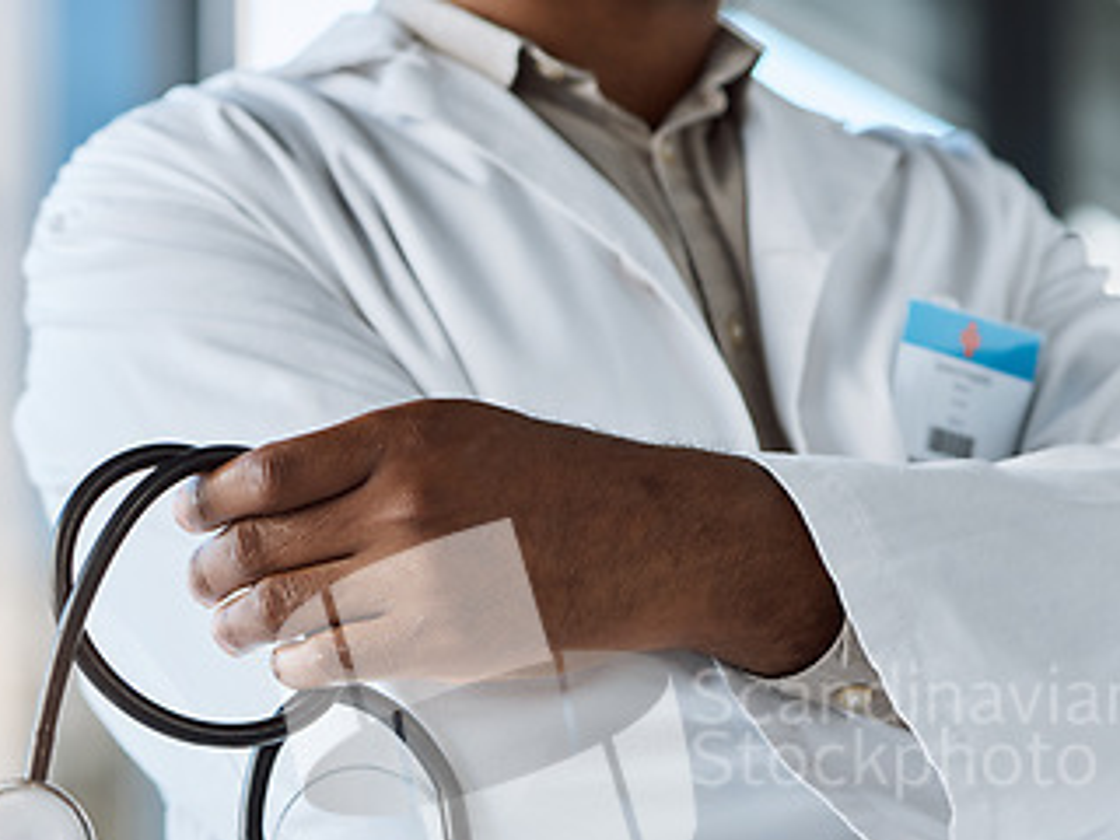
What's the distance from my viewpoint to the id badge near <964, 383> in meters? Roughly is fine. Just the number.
1.3
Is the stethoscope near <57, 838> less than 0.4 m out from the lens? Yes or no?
no
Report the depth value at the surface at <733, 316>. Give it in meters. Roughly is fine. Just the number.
1.3
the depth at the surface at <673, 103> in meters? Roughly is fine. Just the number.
1.4
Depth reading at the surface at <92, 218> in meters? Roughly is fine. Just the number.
1.2
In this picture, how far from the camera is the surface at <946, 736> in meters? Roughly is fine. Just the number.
1.1
